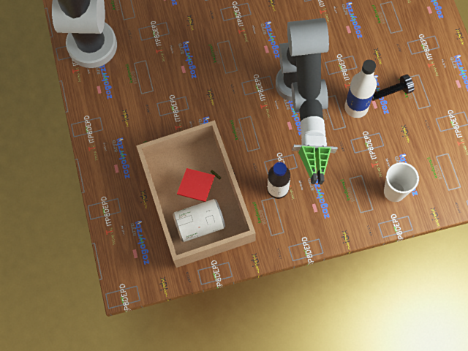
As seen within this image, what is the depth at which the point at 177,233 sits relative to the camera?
1.860 m

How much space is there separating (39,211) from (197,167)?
2.927ft

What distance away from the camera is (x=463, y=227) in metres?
2.538

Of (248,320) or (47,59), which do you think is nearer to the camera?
(248,320)

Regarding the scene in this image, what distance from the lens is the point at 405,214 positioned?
1.866 metres

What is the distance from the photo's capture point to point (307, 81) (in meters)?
1.703

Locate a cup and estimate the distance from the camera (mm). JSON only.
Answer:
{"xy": [400, 181], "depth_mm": 1875}

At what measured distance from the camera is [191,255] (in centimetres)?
177.7

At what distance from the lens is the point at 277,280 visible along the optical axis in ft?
8.186

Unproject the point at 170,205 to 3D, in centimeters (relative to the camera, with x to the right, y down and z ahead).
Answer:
(-15.7, 7.4, 188.3)

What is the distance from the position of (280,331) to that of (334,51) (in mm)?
932

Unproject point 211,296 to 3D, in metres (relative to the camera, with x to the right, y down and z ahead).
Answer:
(-0.072, 0.391, 2.483)

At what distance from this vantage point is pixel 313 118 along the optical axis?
175.4 centimetres

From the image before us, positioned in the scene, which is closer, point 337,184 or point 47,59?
point 337,184

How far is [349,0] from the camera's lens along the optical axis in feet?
6.763

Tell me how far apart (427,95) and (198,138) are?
595 millimetres

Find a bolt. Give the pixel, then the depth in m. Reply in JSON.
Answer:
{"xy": [403, 85], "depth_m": 1.941}

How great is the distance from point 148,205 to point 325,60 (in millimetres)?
594

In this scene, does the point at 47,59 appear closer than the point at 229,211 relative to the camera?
No
